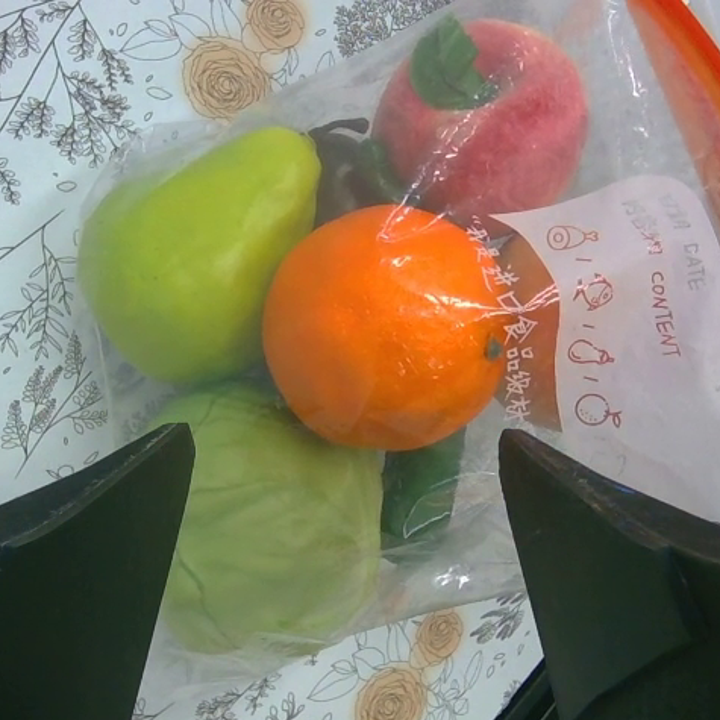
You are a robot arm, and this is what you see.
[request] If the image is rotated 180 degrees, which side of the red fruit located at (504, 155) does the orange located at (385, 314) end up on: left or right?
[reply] Right.
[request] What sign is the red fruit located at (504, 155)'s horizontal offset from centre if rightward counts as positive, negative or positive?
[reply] Positive.
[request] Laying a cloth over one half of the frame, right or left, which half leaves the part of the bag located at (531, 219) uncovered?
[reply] Left.
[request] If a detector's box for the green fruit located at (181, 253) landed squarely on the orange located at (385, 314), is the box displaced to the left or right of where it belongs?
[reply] Right.
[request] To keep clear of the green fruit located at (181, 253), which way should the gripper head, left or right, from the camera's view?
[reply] Right.
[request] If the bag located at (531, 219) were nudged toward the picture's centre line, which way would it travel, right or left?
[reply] Left.
